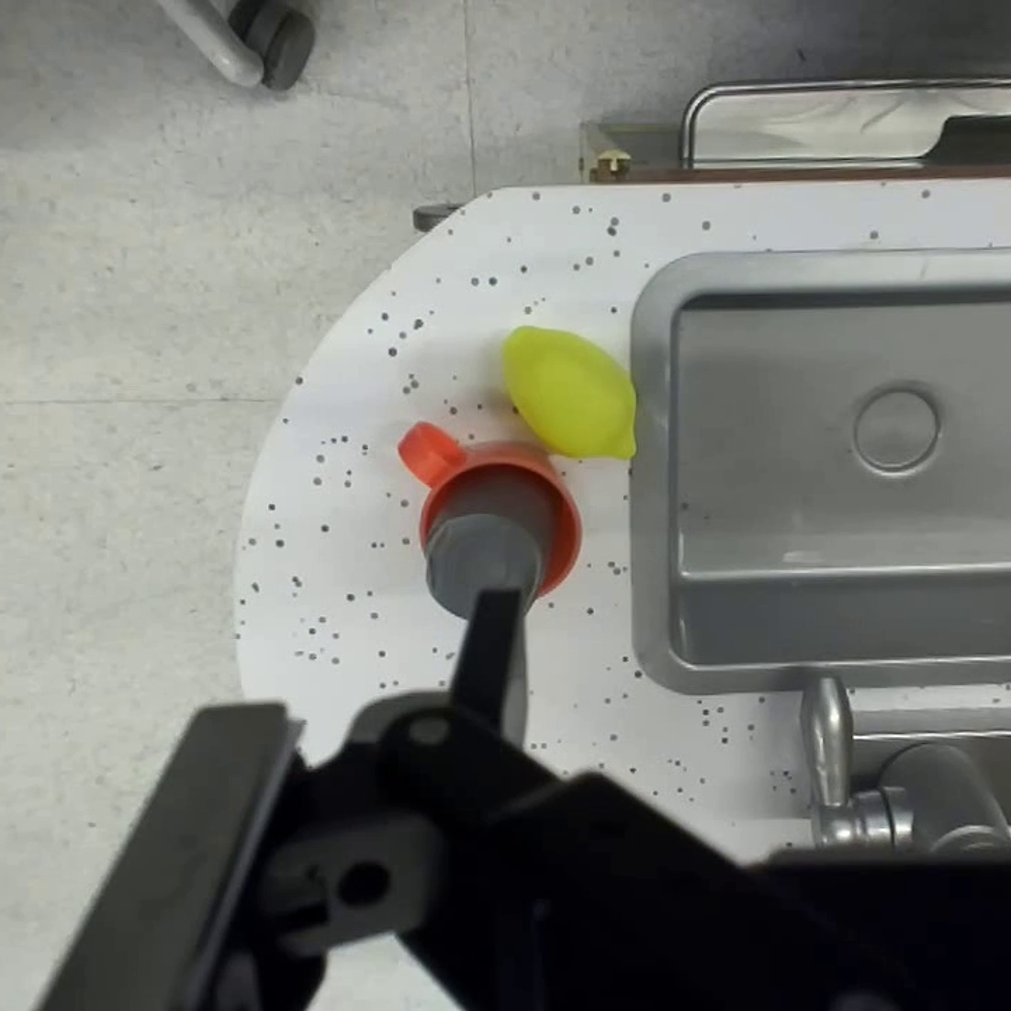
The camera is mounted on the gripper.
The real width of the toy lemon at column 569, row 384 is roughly 44 mm.
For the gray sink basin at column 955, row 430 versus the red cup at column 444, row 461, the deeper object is the gray sink basin.
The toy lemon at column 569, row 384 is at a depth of 358 mm.
